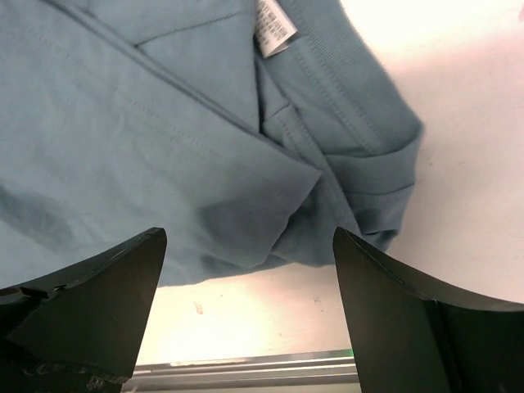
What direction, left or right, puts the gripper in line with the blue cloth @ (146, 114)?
Left.
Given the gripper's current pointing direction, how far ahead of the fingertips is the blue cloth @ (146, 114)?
Roughly 2.4 in.
